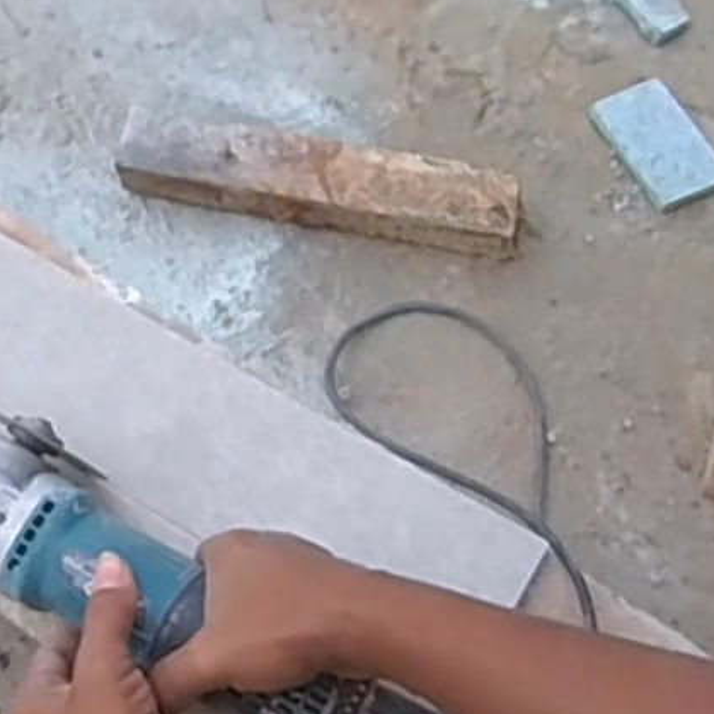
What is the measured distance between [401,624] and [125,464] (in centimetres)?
23.8

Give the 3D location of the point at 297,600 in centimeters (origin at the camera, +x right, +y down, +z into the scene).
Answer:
(-2.6, 10.7, 46.3)

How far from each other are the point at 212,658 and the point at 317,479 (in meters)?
0.158

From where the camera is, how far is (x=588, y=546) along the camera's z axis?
2.303 feet

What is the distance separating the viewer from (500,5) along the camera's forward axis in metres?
0.883

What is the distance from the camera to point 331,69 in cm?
85.6

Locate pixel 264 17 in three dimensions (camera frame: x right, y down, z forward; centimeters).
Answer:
(-7.4, -26.8, 88.1)

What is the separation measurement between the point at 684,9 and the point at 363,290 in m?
0.348

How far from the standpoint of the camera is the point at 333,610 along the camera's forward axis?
0.451 meters

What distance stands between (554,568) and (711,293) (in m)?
0.275

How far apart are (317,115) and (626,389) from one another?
0.311 meters

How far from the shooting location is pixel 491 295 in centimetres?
77.5

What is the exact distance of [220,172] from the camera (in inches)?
30.24

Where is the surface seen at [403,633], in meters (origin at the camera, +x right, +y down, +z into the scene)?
(0.018, 0.112, 0.429)

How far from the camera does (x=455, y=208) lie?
76.1 cm

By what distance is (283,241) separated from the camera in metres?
0.791

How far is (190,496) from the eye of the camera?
0.602 m
